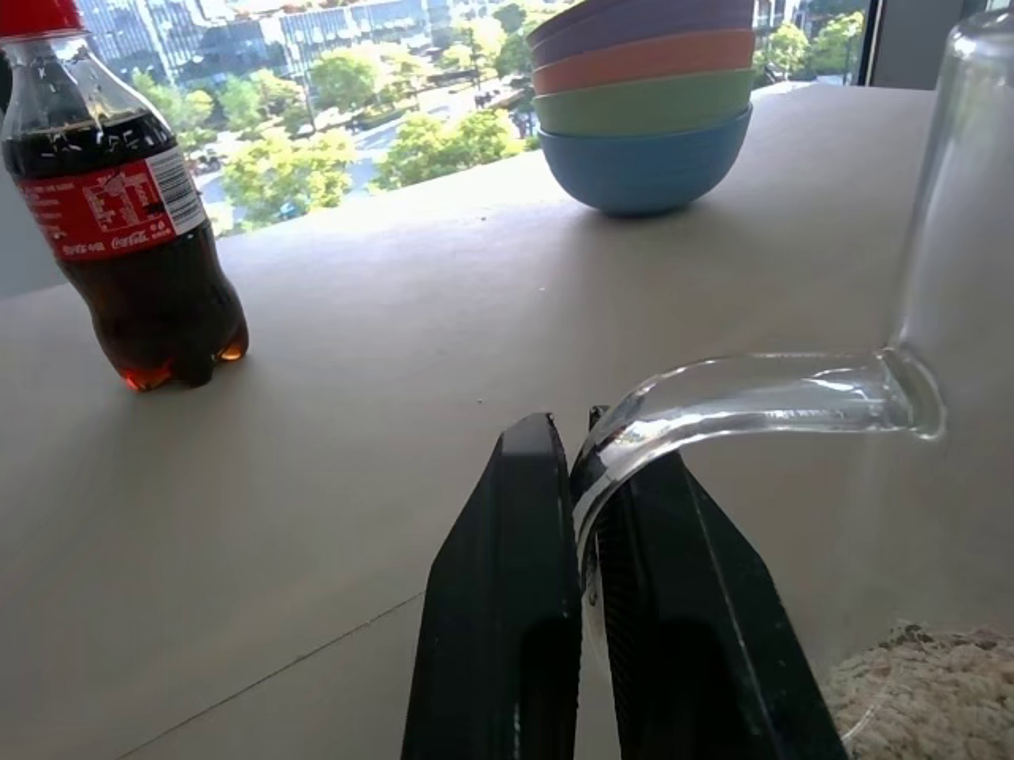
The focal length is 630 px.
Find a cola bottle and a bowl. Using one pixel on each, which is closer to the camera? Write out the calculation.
Cola bottle: at (92, 159), depth ≈ 22.3 cm
Bowl: at (653, 174), depth ≈ 36.9 cm
Compare the depths: 22.3 < 36.9
Closer: cola bottle
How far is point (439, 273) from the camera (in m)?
0.353
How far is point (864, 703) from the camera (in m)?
0.115
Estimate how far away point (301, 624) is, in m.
0.156
